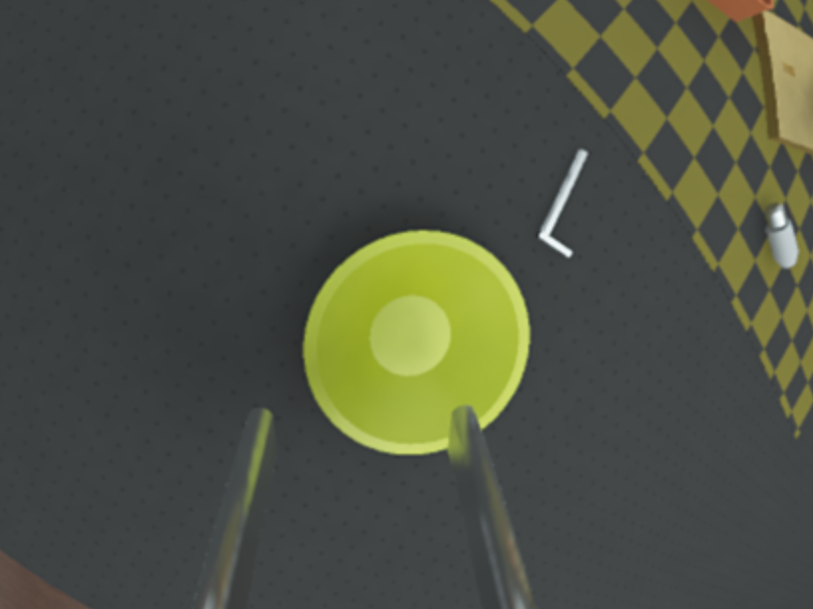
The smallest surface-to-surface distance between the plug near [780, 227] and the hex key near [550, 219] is 149 millimetres.
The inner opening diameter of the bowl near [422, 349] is 83 millimetres.
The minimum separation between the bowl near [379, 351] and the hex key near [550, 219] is 37 millimetres.
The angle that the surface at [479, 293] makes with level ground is 43 degrees.
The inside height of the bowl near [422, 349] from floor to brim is 22 millimetres.
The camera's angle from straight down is 15 degrees.
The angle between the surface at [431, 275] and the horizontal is 43 degrees.
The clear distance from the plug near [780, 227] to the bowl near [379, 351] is 200 millimetres.
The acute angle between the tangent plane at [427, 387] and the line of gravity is 47 degrees.
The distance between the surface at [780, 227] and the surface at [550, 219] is 179 millimetres.
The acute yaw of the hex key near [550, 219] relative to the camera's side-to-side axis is 60 degrees.
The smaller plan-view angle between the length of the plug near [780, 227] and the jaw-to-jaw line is 57 degrees.
